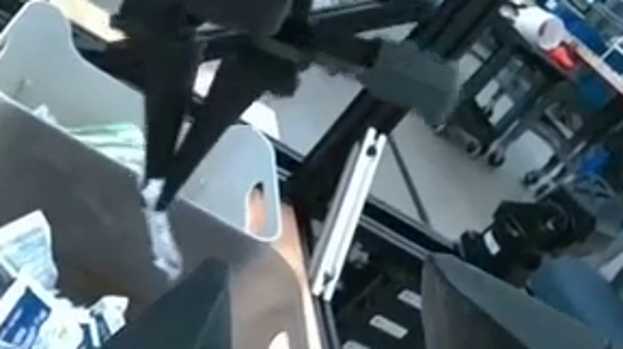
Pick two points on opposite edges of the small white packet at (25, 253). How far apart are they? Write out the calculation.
True span ≈ 3.5 cm
Endpoints: (10, 222), (43, 288)
Span in the image = √((43 - 10)² + (288 - 222)²) = 74 px
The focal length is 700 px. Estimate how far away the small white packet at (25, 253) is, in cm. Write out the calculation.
Depth = focal length × true span / span in the image = 700 × 3.5 / 74 = 33.1 cm
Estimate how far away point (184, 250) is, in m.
0.400
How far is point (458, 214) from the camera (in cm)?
345.4
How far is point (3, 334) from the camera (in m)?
0.308
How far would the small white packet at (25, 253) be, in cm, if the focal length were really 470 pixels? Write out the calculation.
Depth = focal length × true span / span in the image = 470 × 3.5 / 74 = 22.2 cm
